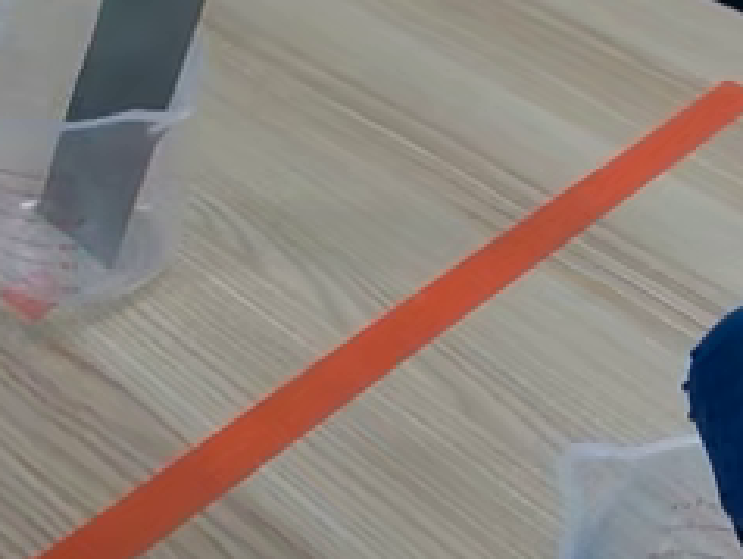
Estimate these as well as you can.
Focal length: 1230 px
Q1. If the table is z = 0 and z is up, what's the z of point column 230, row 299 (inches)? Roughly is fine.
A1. 0

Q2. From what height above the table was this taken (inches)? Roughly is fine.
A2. 12

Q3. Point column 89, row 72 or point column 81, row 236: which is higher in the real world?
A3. point column 89, row 72

